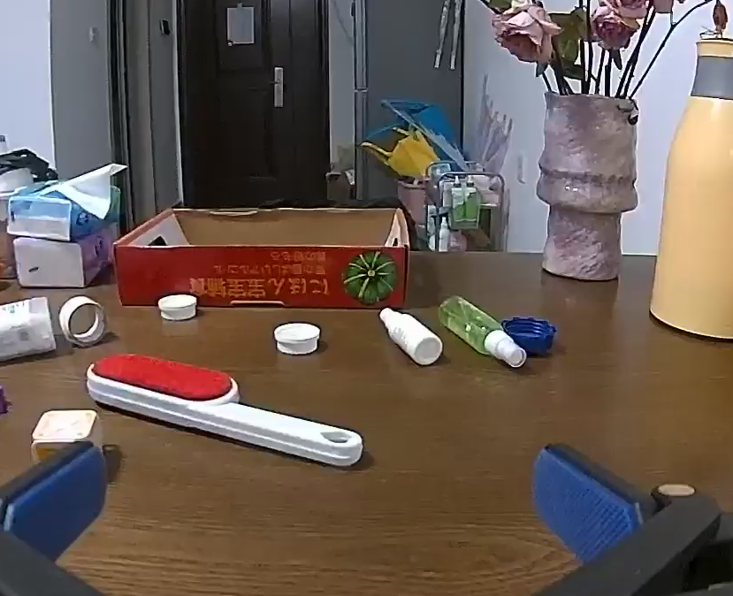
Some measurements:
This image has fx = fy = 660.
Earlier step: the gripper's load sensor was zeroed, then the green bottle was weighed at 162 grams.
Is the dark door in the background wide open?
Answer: No, it's closed.
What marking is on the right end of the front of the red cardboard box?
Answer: A round green design
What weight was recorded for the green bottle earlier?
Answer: The green bottle was recorded at 162 grams.
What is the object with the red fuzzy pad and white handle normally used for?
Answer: Removing lint and hair from fabric
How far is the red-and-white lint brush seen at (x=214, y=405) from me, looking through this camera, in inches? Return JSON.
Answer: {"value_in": 18.0}
